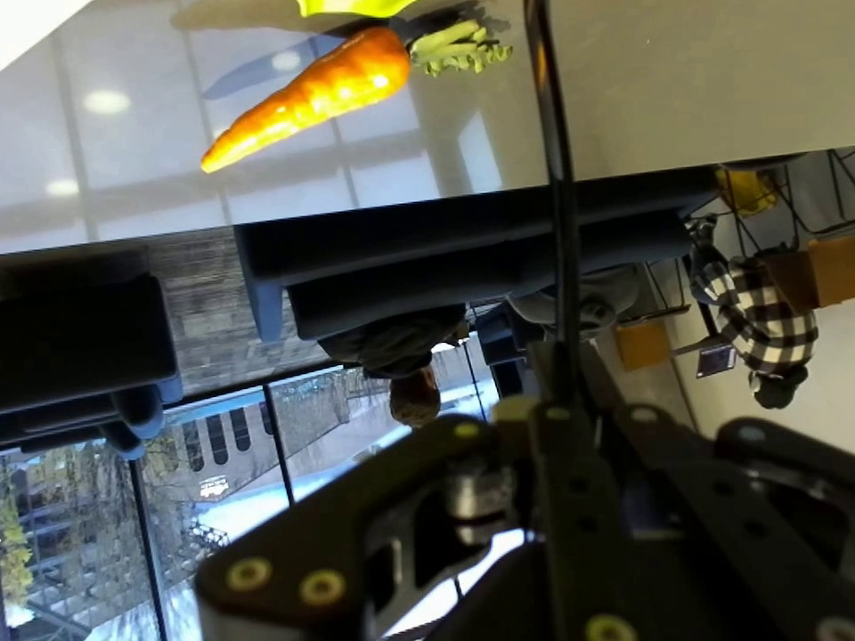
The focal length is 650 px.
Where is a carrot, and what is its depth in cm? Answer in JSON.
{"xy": [360, 74], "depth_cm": 37.7}
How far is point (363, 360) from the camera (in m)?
2.18
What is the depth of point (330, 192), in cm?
60.8
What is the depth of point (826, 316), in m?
3.88
